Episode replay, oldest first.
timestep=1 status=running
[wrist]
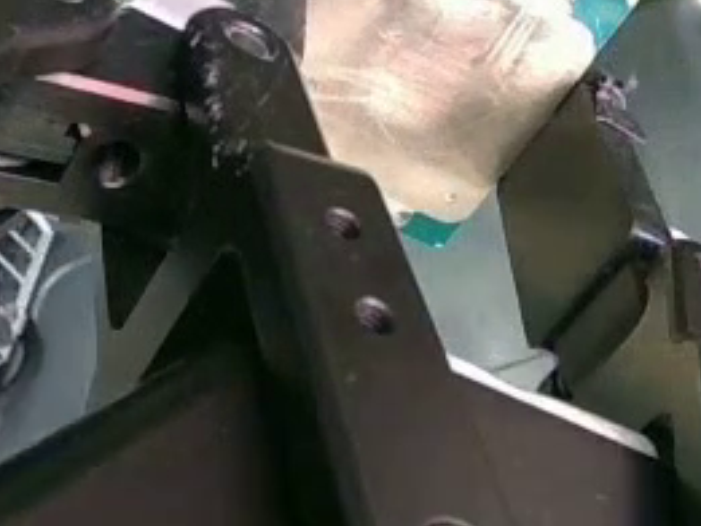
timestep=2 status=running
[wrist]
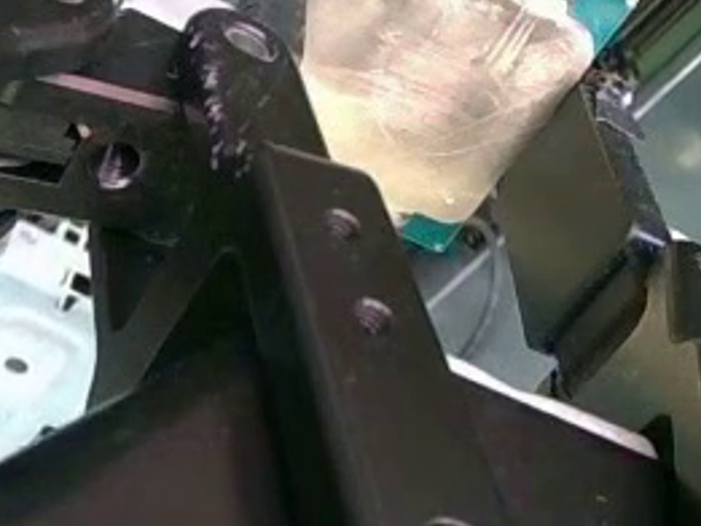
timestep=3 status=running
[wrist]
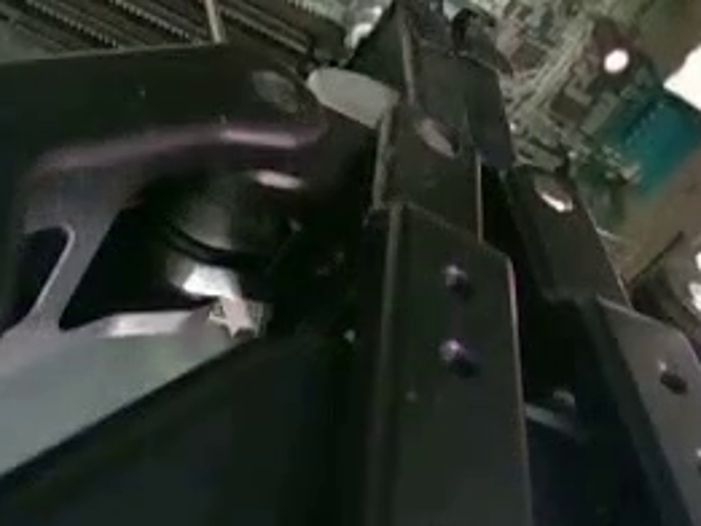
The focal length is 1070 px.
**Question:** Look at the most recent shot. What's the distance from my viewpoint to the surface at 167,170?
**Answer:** 98 millimetres.

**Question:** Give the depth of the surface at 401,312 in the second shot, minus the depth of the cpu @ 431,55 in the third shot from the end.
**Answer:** -61 millimetres.

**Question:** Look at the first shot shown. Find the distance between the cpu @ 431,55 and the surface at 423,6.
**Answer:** 7 millimetres.

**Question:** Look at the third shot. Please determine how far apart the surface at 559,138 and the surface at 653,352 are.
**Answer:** 156 millimetres.

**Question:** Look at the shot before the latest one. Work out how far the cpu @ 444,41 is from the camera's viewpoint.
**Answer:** 141 millimetres.

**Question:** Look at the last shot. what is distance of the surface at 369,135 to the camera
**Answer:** 122 millimetres.

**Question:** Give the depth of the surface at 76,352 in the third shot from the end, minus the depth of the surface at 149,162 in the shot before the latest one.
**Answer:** 255 millimetres.

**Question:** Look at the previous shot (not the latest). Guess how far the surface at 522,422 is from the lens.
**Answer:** 89 millimetres.

